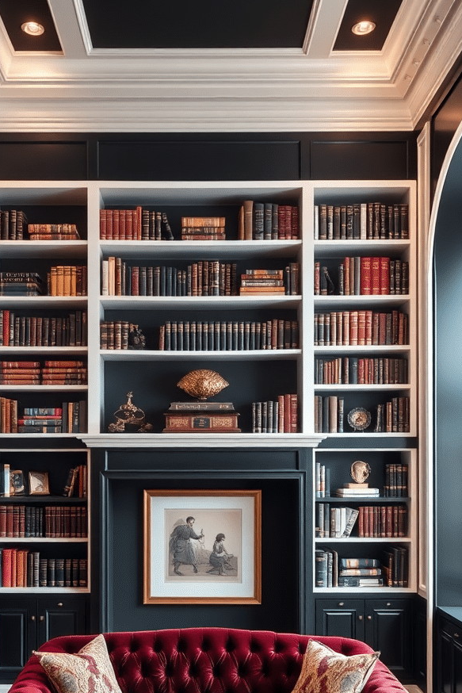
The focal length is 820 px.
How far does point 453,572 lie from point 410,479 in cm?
72

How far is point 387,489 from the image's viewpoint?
5.70m

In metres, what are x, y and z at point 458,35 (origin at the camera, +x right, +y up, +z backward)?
(1.24, 1.69, -4.77)

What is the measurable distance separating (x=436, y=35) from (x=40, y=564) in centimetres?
411

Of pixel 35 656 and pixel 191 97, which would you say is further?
pixel 191 97

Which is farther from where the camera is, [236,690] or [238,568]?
[238,568]

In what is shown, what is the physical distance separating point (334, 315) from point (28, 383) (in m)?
2.15

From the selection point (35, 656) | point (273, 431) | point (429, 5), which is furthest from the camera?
point (273, 431)

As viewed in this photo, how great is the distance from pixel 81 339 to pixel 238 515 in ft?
5.39

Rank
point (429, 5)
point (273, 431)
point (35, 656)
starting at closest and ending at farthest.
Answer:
point (35, 656), point (429, 5), point (273, 431)

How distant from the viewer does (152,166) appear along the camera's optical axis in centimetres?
582

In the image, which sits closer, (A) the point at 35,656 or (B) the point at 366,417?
(A) the point at 35,656

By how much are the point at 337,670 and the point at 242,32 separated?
12.2 feet

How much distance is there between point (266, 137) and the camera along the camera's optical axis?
5841mm

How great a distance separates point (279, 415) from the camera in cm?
560

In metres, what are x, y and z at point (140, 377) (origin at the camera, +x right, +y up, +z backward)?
(-0.65, -0.22, -5.91)

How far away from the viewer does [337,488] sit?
5829 mm

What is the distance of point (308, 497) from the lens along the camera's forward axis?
5465 mm

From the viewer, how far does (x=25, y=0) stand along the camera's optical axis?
478 cm

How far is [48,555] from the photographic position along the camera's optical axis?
5610 millimetres

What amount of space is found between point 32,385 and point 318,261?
2205mm

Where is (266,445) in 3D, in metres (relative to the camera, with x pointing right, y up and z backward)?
(0.24, -0.66, -5.46)

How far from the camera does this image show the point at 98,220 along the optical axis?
5.64 metres
